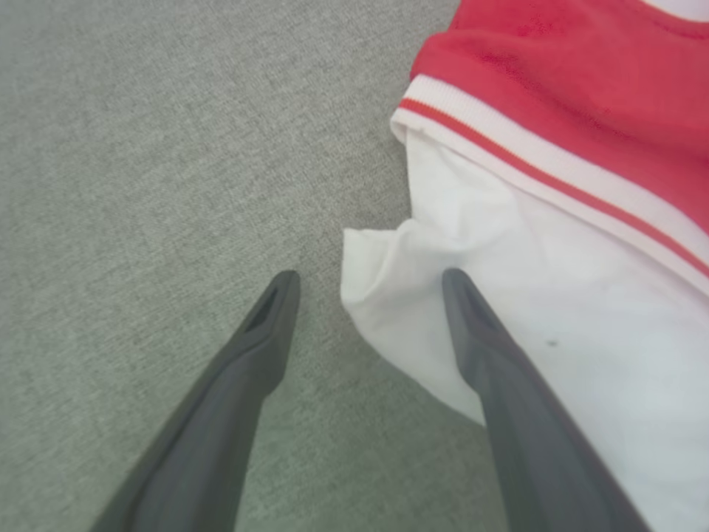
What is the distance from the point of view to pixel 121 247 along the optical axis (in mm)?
130

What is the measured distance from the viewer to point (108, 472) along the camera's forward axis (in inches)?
4.45

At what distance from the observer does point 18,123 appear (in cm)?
15.3

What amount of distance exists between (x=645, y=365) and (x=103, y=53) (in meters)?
0.24

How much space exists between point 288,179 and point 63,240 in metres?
0.08

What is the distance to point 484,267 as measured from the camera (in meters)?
0.11

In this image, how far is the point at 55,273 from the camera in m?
0.13

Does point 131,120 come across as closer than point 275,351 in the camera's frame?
No

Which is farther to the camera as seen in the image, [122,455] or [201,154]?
[201,154]

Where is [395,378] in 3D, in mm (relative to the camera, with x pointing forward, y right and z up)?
(110, 12, -34)

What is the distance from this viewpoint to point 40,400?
0.395 feet

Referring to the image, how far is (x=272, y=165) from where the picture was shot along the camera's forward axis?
0.13 meters

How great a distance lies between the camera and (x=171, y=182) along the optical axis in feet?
0.44

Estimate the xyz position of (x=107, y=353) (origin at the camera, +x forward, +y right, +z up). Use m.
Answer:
(0.121, -0.079, -0.028)

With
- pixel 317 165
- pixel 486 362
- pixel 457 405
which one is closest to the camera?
pixel 486 362

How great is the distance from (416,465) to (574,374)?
0.05m

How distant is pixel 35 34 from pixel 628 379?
0.916 feet

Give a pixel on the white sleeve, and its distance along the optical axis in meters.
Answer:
(580,332), 0.101 meters
